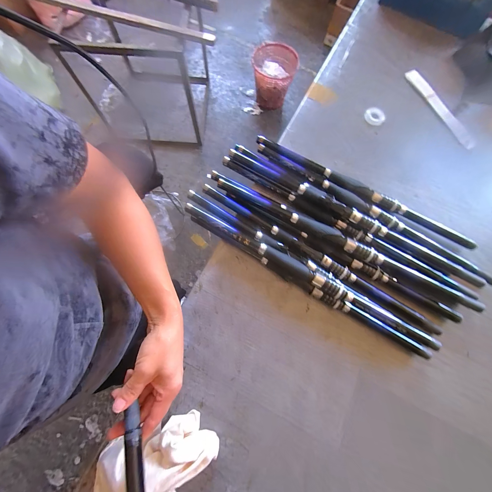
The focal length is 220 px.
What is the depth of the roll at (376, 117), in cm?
56.9
